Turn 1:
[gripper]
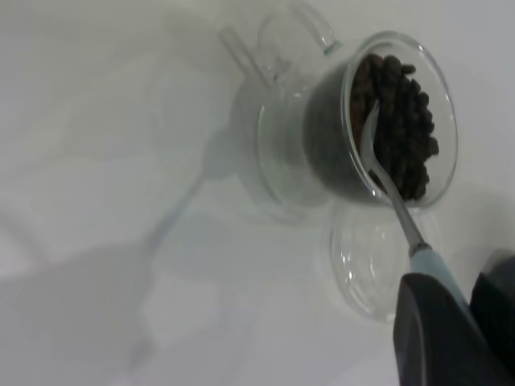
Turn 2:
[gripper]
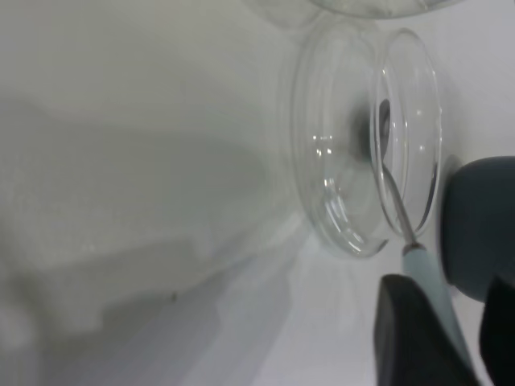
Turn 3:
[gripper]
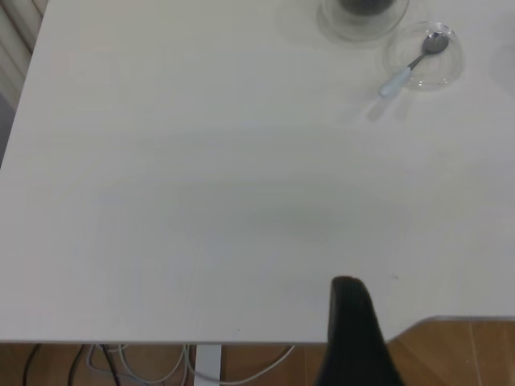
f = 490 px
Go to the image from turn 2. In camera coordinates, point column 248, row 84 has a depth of 14.2 centimeters.
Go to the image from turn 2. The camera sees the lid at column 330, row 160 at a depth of 18.5 centimeters.
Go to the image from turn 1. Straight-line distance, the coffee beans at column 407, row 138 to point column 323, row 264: 9.8 centimeters.
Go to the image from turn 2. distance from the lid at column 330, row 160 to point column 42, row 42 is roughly 11.6 centimeters
